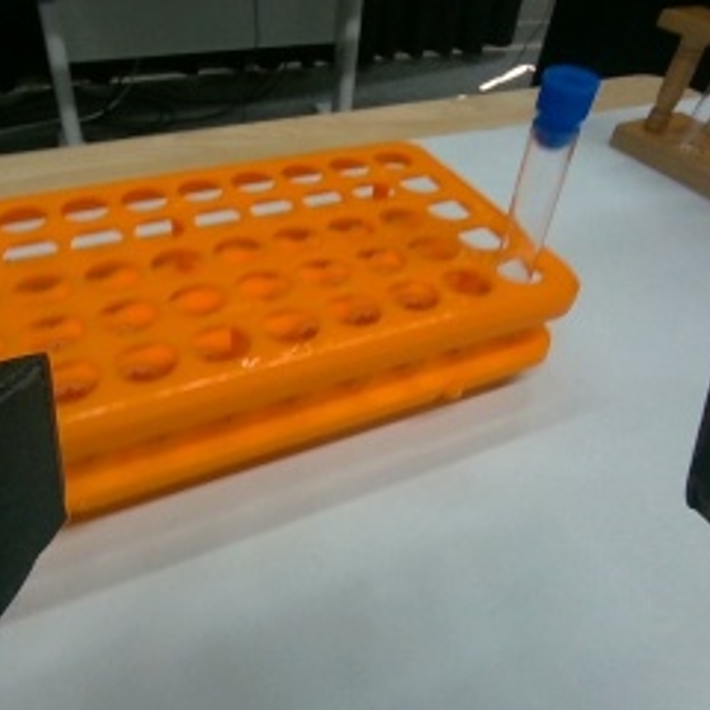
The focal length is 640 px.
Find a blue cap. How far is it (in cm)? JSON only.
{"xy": [569, 81], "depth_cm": 18.5}
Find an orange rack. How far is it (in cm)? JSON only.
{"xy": [258, 303], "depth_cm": 20.7}
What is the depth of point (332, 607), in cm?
18.5
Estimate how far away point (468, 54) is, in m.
2.492
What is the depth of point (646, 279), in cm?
32.0
